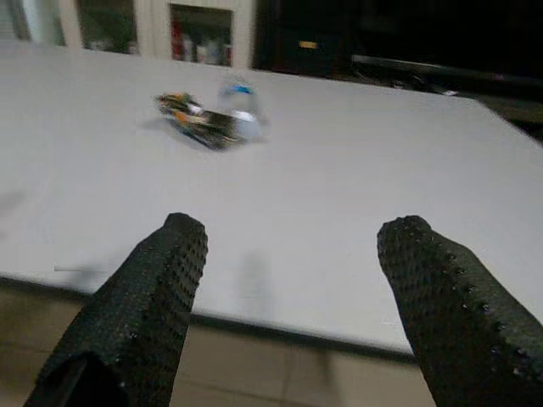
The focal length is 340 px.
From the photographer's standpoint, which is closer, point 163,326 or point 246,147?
point 163,326

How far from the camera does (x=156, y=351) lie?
0.07m

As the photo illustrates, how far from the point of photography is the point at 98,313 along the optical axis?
62 millimetres

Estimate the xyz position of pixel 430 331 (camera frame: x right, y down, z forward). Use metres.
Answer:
(0.036, 0.029, 0.077)

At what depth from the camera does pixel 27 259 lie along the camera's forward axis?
0.791 ft

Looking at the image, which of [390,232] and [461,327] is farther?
[390,232]

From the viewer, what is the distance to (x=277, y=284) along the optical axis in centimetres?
24.3

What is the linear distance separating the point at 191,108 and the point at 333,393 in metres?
0.79

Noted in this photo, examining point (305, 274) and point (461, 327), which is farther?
point (305, 274)

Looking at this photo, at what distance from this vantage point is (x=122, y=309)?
0.06 m

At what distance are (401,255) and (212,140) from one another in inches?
14.00

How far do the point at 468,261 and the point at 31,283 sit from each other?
25.3 cm

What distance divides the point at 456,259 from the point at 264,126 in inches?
17.89

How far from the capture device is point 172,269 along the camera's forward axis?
2.95 inches

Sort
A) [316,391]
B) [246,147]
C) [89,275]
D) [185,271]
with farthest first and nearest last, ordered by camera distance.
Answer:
[316,391]
[246,147]
[89,275]
[185,271]

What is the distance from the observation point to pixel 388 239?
100 mm

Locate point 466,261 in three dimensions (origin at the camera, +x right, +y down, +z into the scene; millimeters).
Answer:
(42, 13, 74)

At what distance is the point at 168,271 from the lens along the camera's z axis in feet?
0.24

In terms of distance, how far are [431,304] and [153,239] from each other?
0.07 meters

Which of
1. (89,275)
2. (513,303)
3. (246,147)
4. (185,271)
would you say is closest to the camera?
(513,303)

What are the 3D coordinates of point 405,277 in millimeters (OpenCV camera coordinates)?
(35, 20, 89)

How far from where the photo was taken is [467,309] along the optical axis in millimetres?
65

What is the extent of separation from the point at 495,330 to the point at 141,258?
68 mm
